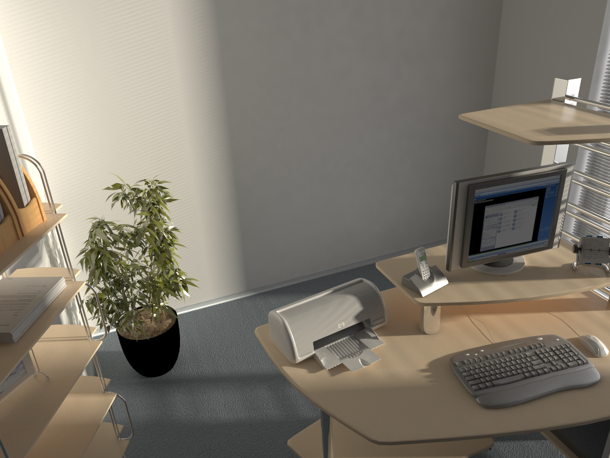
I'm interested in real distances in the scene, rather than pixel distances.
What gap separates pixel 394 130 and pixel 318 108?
0.60m

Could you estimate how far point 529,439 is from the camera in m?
2.48

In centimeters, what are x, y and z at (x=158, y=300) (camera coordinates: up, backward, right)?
(-37, -273, -76)

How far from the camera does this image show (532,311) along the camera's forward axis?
84.6 inches

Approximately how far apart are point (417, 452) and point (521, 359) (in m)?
0.59

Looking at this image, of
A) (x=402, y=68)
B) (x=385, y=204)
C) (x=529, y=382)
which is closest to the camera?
(x=529, y=382)

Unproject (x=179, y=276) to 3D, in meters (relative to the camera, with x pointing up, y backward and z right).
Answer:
(-0.26, -2.87, -0.68)

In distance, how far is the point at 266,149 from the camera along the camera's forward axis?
130 inches

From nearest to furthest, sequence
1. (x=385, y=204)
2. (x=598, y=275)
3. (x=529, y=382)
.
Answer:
(x=529, y=382)
(x=598, y=275)
(x=385, y=204)

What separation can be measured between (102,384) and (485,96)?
10.2 ft

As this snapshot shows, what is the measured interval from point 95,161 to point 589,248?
248 cm

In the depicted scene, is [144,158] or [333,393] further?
[144,158]

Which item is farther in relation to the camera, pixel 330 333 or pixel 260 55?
pixel 260 55

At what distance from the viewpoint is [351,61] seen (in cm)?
327

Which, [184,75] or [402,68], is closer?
[184,75]

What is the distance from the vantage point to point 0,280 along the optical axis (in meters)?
1.73

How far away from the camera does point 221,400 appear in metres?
2.79

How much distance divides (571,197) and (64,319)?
303 cm

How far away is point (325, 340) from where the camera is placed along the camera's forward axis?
6.59ft

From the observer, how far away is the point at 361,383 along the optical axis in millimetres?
1830

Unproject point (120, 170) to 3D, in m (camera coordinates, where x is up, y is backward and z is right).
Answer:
(0.33, -3.00, -1.05)

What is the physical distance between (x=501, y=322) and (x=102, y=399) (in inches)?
61.4

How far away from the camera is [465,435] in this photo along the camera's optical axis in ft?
5.30
